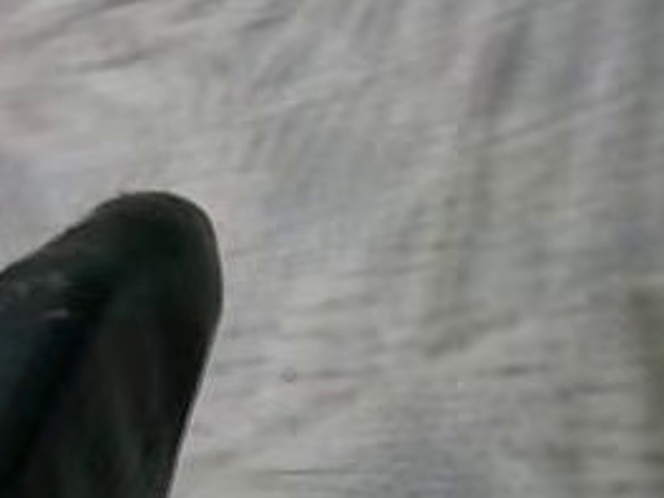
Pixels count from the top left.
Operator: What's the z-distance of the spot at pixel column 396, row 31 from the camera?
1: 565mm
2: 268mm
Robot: 1
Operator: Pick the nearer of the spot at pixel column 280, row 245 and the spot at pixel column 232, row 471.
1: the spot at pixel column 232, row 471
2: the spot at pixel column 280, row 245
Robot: 1
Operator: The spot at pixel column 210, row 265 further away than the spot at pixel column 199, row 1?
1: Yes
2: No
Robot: 2
